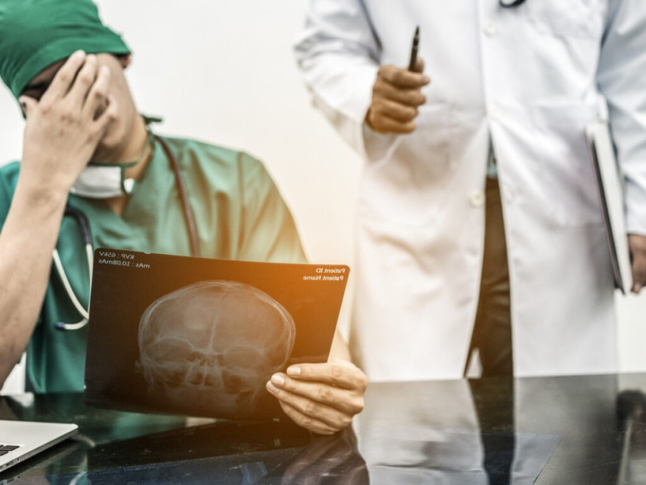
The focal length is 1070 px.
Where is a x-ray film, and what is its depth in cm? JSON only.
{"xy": [204, 330], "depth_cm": 113.4}
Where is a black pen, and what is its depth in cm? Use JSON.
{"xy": [414, 50], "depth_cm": 143.9}
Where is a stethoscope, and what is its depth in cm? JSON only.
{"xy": [88, 240], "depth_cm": 146.7}
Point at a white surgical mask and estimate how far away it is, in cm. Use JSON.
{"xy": [110, 174], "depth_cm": 150.7}
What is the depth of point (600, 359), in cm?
162.3
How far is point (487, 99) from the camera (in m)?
1.597
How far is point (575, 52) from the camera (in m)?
1.603
